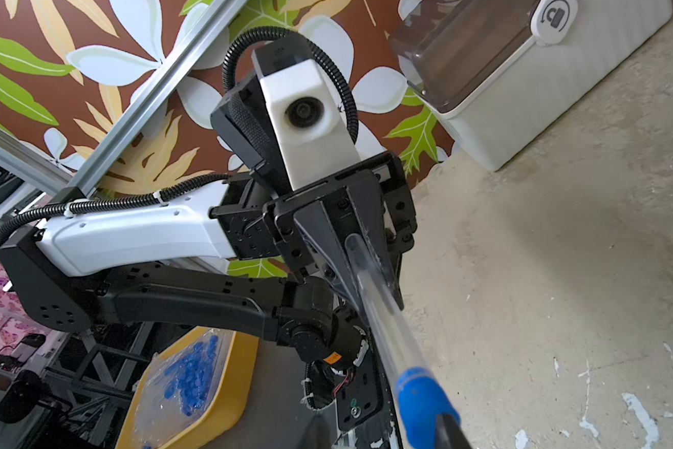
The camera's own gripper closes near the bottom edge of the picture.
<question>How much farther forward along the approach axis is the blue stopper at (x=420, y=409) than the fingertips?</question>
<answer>0.5 cm.</answer>
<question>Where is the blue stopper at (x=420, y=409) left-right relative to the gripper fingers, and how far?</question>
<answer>Right by 1.2 cm.</answer>
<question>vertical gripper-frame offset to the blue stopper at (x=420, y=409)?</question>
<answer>Up by 0.2 cm.</answer>
